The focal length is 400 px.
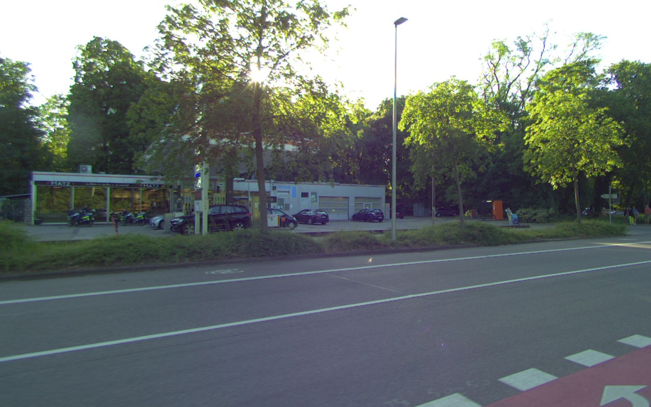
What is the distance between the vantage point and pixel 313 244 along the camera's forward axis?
13285 millimetres

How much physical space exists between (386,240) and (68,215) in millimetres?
27977

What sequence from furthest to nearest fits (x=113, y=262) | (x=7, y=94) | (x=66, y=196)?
(x=7, y=94) → (x=66, y=196) → (x=113, y=262)

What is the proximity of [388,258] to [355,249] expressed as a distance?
2.62 meters

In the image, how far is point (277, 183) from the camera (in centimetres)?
4257

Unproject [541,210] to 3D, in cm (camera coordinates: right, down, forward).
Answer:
(2037, 61, 3658)

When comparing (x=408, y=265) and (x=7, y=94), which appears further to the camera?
(x=7, y=94)

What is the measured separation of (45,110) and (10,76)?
38.3 meters

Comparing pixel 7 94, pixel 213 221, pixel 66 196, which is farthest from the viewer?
pixel 7 94

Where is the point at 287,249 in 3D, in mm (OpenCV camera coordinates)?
(-1197, 1399, 12584)

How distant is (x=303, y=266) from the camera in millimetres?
9903

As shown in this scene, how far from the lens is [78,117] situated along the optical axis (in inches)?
1754

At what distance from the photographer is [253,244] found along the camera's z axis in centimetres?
1221

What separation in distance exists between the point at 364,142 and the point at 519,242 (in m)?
48.2

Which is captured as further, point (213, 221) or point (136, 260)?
point (213, 221)

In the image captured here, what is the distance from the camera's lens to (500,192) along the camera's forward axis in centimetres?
4741

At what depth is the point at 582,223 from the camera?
21.9 meters

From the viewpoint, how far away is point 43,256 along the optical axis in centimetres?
996

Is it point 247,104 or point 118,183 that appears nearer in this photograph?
point 247,104

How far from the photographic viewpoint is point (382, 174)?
211ft

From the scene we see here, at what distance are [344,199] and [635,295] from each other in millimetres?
40939

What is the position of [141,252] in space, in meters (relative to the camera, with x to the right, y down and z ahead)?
(-4.98, 1.26, 10.91)

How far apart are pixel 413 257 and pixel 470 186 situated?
1805 inches
